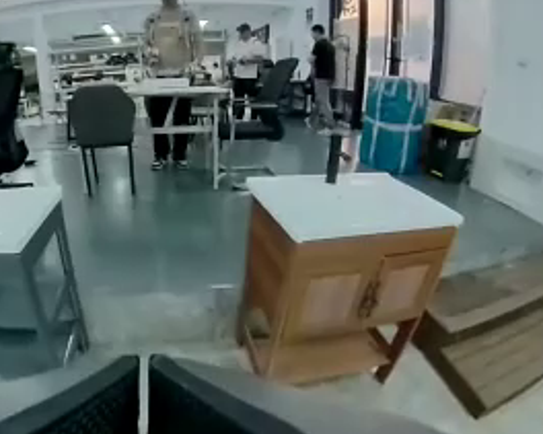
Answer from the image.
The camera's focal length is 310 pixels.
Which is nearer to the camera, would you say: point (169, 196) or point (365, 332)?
point (365, 332)
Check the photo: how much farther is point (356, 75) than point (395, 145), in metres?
1.96 m
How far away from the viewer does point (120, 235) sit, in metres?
1.55 m
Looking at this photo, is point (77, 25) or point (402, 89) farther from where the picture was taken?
point (77, 25)
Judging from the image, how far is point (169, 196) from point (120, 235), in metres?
0.61 m
